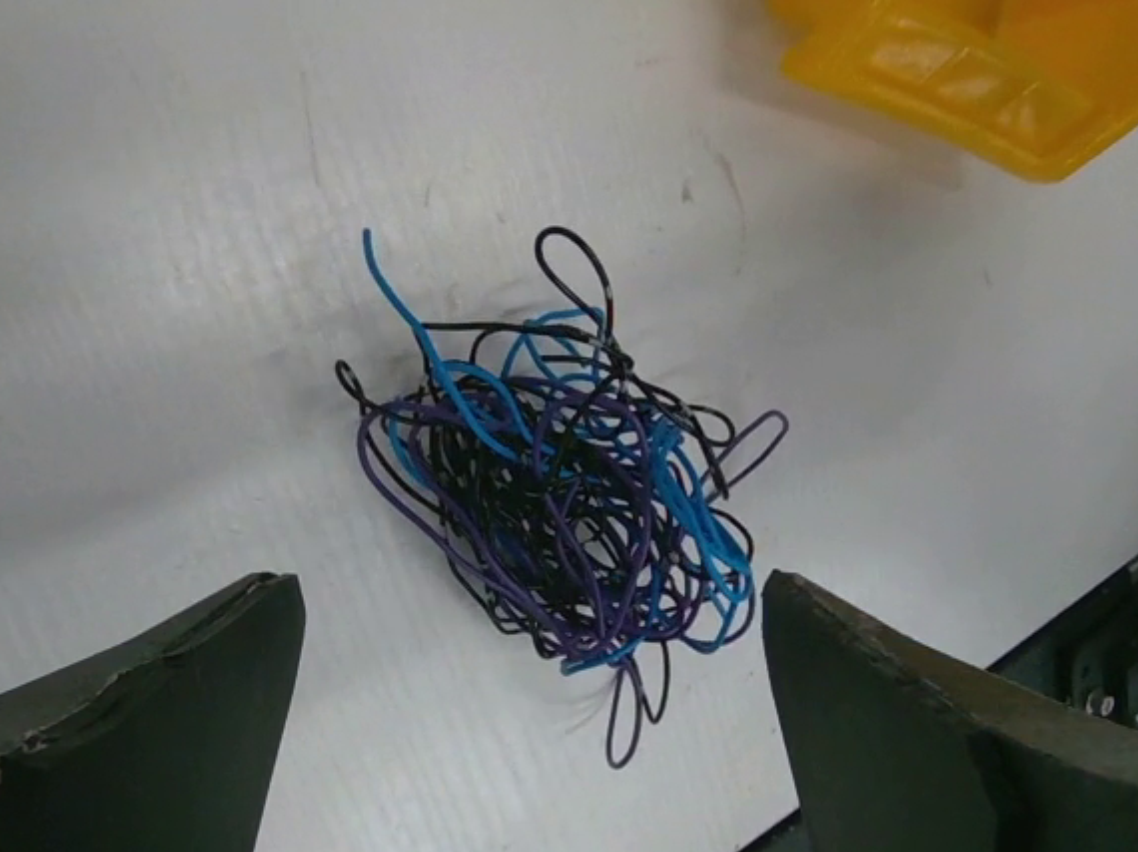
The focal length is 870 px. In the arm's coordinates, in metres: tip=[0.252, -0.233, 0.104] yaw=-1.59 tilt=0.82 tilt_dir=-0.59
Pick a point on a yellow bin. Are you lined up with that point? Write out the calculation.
Yellow bin: pixel (1027, 78)
Where the gripper would land if lowered straight down: (370, 498)
Error right in the image ≈ 0.173 m
Error up in the image ≈ 0.109 m
Image right, in the arm's axes = (cos(yaw), sin(yaw)) = (cos(-1.59), sin(-1.59)) = (-0.019, -1.000)
Image up, in the arm's axes = (-sin(yaw), cos(yaw)) = (1.000, -0.019)
Move = error right × image right + error up × image up = 0.173 × (-0.019, -1.000) + 0.109 × (1.000, -0.019) = (0.106, -0.175) m
Goal = tip + move = (0.252, -0.233) + (0.106, -0.175) = (0.358, -0.408) m
Distance to move = √(0.106² + (-0.175)²) = 0.205 m
Lined up (within 0.02 m)? 0.205 ≥ 0.02, so no
